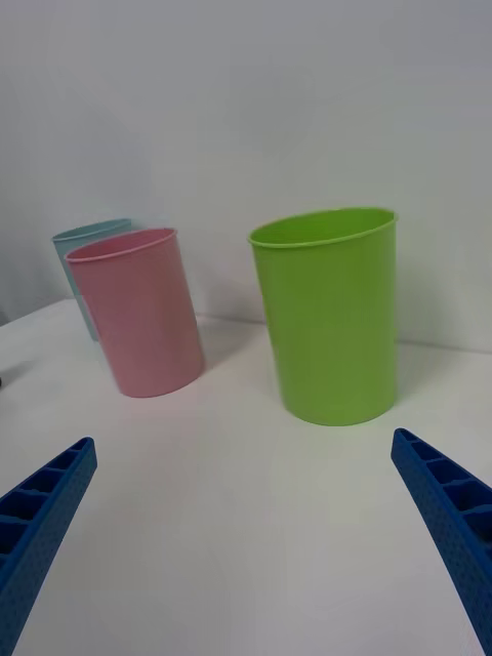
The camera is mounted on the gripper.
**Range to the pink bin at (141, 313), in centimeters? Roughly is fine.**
54 centimeters

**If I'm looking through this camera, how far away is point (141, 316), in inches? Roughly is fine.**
21 inches

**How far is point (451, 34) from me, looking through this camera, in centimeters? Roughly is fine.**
38 centimeters

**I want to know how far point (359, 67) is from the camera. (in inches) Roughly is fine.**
17 inches

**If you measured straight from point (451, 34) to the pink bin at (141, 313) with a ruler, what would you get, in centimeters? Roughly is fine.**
45 centimeters

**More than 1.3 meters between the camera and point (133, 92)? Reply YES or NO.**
NO

